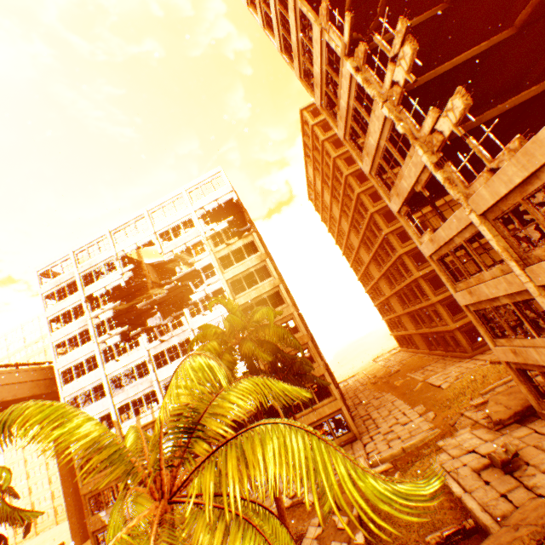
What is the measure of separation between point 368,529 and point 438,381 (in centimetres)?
1729

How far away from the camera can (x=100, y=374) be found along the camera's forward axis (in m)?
27.6

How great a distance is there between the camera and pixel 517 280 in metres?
9.83

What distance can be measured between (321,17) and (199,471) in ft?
60.3

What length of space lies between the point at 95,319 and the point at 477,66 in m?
36.1

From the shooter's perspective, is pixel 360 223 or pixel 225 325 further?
pixel 360 223

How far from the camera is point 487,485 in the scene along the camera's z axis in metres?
10.2

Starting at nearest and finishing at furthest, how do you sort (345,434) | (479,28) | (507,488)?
(507,488) → (479,28) → (345,434)

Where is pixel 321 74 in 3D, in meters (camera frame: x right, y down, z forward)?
(2.89, -11.70, 16.11)

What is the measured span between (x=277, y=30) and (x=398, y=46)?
42.9 feet

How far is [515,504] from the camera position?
29.5 ft

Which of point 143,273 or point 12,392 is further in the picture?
point 143,273

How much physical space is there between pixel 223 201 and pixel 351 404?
1116 inches

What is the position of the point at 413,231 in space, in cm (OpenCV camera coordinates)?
(786, -230, 1520)

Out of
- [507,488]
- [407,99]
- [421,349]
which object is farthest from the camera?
[421,349]

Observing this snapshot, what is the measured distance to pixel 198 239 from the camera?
2952cm

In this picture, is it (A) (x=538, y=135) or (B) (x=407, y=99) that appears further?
(B) (x=407, y=99)

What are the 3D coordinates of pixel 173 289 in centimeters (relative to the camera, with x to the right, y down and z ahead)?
(-1105, 185, 3036)

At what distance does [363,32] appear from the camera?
733 inches

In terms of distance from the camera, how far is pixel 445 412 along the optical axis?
18.8 metres

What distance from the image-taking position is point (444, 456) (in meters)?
13.2

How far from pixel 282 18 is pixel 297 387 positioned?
74.0ft

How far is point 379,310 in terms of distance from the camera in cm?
5294
